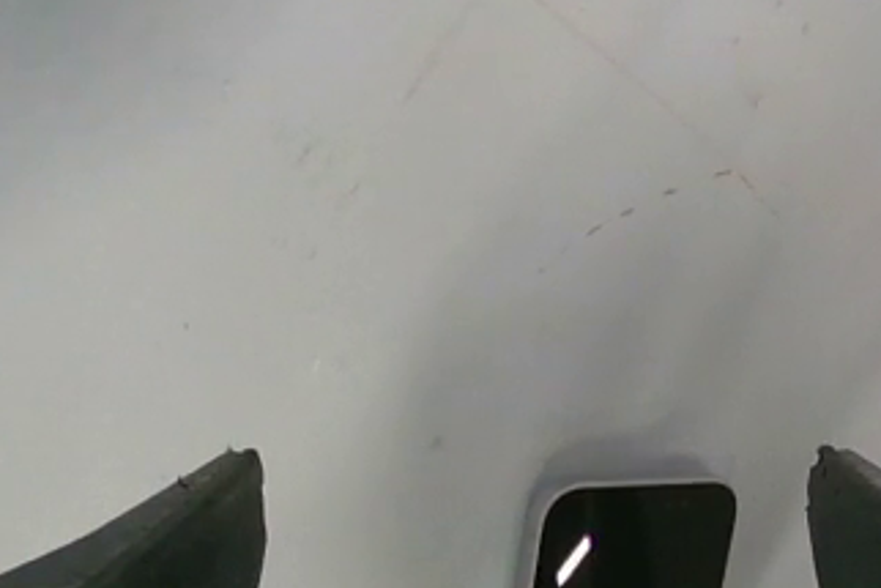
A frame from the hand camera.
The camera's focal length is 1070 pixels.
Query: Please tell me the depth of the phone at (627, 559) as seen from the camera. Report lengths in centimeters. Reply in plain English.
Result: It's 31.8 cm away.
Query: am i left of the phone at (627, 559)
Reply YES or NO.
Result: YES.
